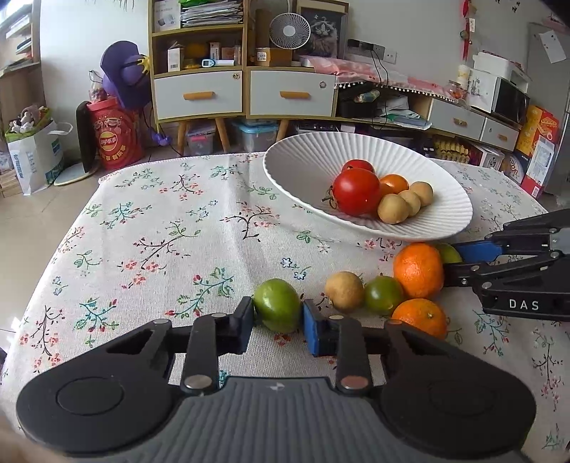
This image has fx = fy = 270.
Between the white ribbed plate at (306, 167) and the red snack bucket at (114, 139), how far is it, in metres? 1.091
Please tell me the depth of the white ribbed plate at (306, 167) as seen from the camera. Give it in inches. 10.5
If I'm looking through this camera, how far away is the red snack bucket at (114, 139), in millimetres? 953
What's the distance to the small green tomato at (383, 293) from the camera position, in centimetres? 15.3
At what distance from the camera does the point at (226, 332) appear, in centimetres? 10.3
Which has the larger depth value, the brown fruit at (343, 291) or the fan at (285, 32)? fan
